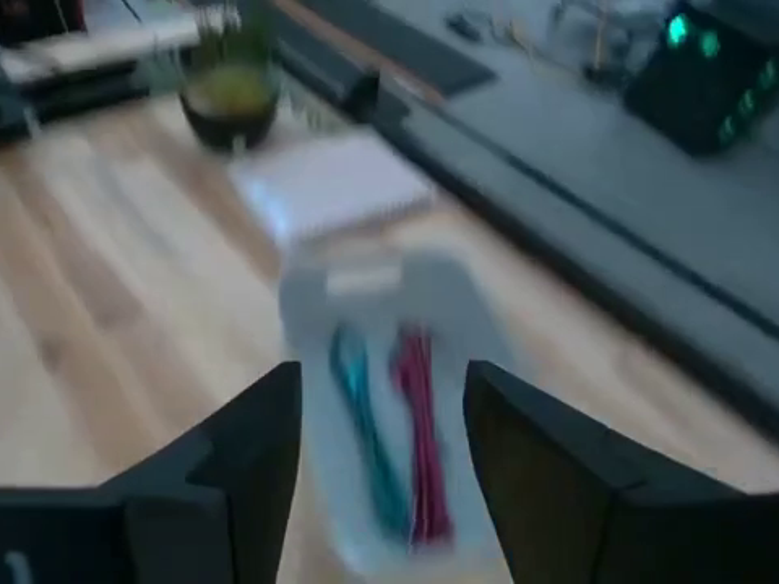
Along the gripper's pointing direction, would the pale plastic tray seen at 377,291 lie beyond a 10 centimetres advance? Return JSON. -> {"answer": true}
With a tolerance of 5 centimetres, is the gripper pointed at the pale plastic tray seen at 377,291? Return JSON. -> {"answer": false}
